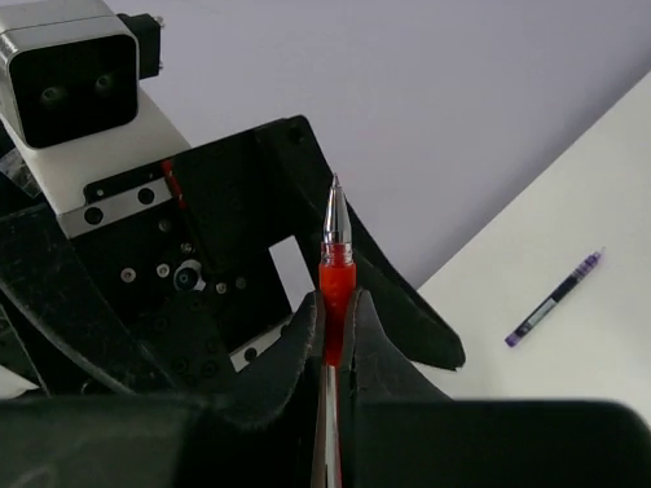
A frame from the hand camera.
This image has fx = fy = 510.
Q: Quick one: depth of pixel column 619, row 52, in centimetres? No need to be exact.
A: Somewhere near 55 cm.
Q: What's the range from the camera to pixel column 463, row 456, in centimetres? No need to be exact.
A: That's 3 cm.
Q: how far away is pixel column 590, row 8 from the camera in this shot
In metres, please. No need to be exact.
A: That's 0.53 m.
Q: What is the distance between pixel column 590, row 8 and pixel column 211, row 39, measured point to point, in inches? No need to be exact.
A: ~16 in
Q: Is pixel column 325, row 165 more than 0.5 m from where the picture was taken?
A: No
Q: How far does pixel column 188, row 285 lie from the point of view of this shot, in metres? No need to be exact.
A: I'd say 0.20 m.
